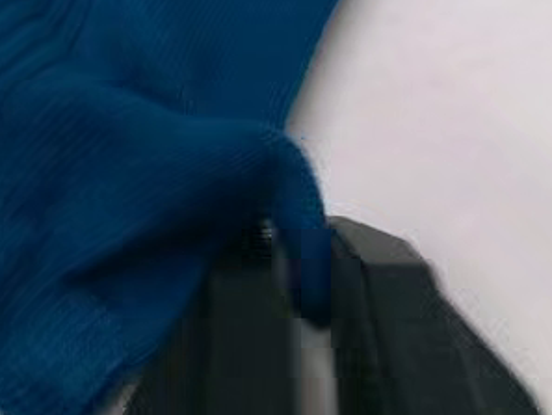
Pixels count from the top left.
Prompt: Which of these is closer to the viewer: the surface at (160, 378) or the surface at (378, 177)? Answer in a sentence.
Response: The surface at (160, 378) is in front.

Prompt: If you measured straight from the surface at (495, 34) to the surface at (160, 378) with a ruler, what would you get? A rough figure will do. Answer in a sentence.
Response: It's about 4in.

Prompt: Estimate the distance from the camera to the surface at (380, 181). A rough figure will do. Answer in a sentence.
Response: I'd say 4in.

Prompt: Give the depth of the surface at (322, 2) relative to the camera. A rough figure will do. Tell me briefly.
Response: Maybe 5in.

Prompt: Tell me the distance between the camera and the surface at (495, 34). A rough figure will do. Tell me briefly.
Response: Roughly 5in.

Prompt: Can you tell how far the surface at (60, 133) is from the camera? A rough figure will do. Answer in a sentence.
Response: I'd say 4in.

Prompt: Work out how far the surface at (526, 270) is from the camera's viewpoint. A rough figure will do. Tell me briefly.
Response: 4in, roughly.

